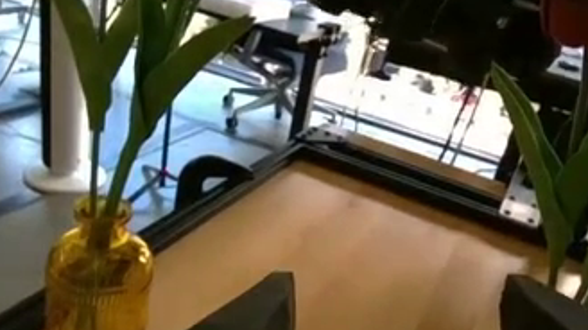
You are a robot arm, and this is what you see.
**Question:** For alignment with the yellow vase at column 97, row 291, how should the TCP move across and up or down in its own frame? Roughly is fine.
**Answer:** 16 centimetres left, 12 centimetres down

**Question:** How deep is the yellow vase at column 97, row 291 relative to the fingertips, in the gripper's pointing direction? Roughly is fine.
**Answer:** 22 centimetres

